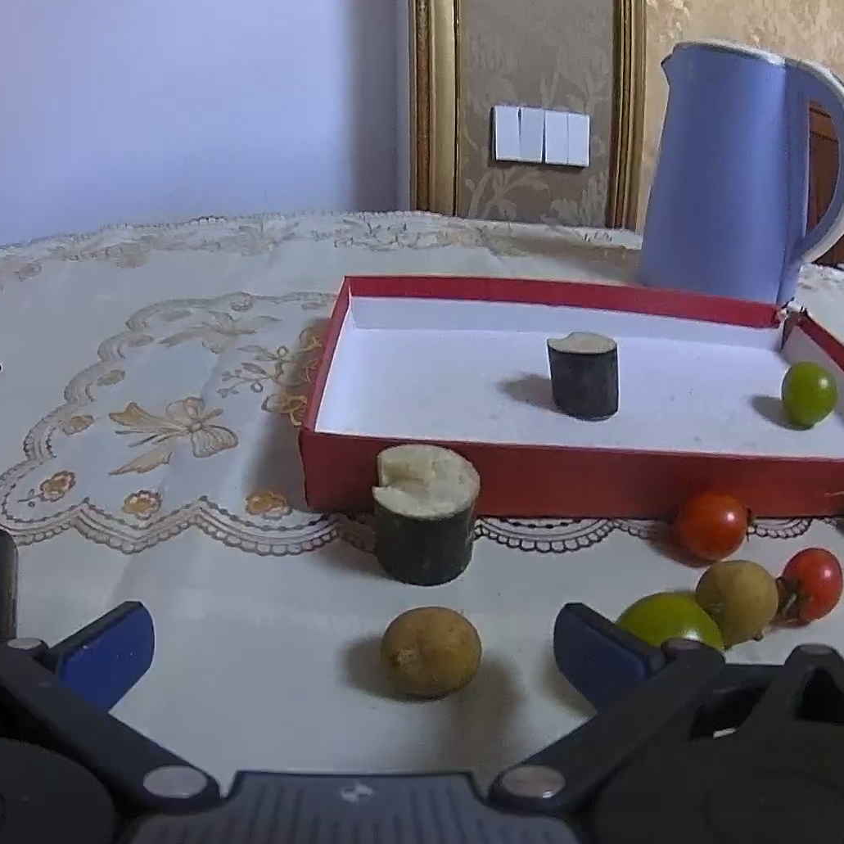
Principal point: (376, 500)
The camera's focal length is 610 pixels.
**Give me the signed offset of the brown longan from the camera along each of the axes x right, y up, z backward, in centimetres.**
(1.9, -4.9, -14.9)

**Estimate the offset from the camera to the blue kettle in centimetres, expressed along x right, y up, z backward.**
(29.9, 21.6, -36.6)

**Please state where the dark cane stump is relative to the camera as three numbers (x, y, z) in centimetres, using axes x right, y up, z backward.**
(10.5, 3.8, -26.6)

